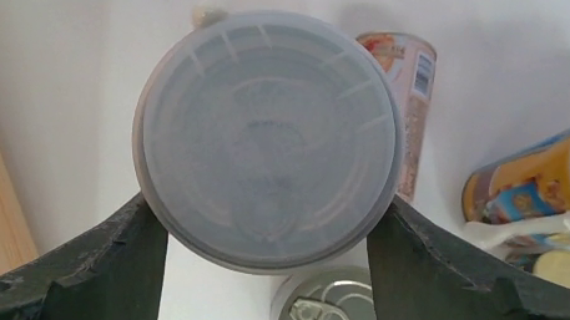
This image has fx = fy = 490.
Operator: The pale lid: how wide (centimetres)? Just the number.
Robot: 6.4
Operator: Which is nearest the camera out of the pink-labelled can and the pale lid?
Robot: pale lid
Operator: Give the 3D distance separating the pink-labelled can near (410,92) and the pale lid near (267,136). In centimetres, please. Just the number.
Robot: 23.2
